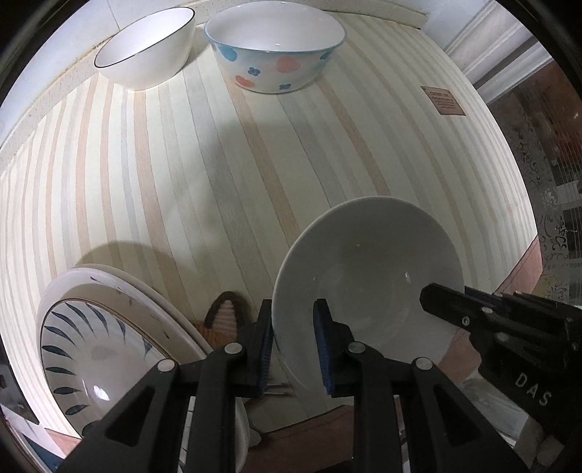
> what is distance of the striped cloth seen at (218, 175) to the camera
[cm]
Close to 16.1 cm.
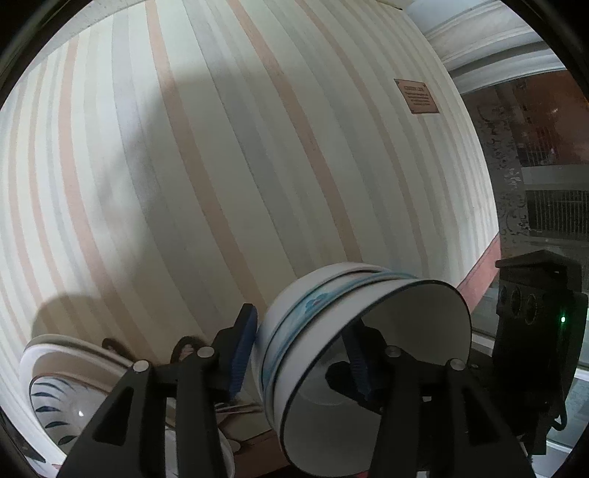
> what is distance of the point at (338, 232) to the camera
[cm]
Close to 17.8 cm.
